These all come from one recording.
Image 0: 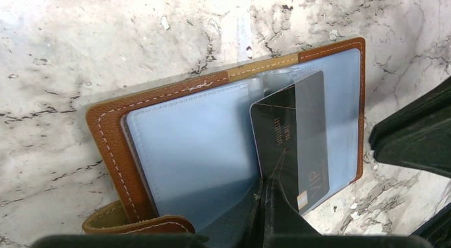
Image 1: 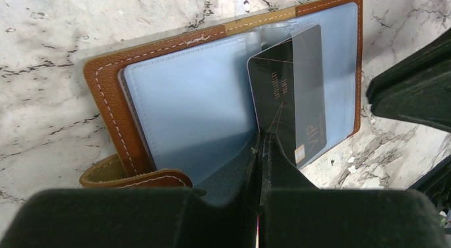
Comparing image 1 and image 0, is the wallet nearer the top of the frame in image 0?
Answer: No
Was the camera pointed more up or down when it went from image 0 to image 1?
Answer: Down
